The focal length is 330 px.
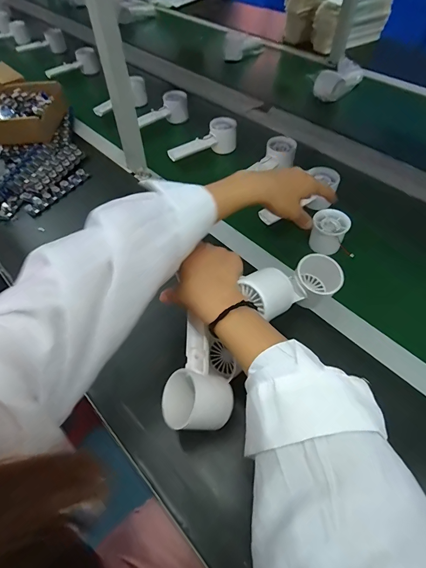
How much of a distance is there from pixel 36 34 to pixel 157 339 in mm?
1400

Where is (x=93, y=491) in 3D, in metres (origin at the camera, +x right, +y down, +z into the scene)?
(-0.081, 0.141, 0.225)

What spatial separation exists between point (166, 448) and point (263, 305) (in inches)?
9.44

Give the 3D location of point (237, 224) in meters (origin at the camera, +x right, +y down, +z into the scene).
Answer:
(0.044, -0.106, 0.593)

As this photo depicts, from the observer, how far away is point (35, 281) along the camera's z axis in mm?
262

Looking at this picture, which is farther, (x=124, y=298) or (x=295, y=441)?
(x=124, y=298)

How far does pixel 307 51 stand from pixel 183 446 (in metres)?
1.189

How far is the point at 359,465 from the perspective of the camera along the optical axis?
8.32 inches

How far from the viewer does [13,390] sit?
217mm

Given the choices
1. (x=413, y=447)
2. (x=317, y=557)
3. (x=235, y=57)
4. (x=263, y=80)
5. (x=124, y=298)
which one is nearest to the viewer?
(x=317, y=557)

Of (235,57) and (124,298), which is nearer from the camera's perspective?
(124,298)

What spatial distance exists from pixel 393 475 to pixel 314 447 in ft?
0.160

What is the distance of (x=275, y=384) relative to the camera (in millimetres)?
254

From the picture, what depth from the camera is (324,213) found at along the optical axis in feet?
1.756

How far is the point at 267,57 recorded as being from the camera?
1106 millimetres

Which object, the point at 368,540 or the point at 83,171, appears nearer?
the point at 368,540

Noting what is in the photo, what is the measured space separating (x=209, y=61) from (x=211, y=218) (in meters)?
1.684

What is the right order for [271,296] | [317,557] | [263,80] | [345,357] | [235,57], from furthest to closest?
1. [263,80]
2. [235,57]
3. [345,357]
4. [271,296]
5. [317,557]

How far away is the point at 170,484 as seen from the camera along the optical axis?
41.4cm

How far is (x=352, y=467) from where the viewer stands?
0.211m

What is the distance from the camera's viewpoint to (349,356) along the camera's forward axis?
2.572ft

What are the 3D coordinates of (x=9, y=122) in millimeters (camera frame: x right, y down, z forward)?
(-425, -339, 693)

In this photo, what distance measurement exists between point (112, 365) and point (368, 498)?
343 millimetres
